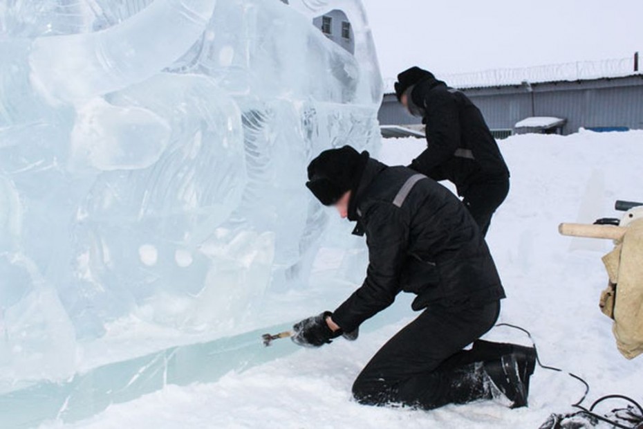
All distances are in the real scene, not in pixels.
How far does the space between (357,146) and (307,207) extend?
25.7 inches

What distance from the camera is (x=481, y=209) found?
3334 millimetres

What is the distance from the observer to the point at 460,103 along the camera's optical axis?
131 inches

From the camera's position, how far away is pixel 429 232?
2375 mm

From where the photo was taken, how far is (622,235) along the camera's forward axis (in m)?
1.86

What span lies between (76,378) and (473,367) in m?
1.58

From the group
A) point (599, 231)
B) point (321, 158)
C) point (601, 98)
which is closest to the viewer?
point (599, 231)

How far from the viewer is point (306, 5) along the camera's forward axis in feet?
11.8

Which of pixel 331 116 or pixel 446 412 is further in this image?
pixel 331 116

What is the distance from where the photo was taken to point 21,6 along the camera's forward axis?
2486 mm

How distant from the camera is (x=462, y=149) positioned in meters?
3.35

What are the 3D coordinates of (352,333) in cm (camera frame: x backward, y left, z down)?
(-277, -14, 53)

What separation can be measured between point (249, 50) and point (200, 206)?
0.87 meters

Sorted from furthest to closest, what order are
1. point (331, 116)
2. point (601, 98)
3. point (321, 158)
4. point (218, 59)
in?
point (601, 98) → point (331, 116) → point (218, 59) → point (321, 158)

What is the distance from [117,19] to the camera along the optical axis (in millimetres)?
2707

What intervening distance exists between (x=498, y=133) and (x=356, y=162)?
49.2 ft

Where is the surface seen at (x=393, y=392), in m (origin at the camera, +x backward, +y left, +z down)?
(-2.45, -0.29, 0.71)

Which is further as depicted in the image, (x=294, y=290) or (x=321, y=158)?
(x=294, y=290)

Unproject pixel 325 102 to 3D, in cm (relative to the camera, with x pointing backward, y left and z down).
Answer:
(-370, -3, -67)

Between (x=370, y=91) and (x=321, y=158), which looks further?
(x=370, y=91)

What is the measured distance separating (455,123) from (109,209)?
1.80 meters

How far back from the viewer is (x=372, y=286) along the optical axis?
244 cm

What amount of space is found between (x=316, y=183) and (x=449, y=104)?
1.21 m
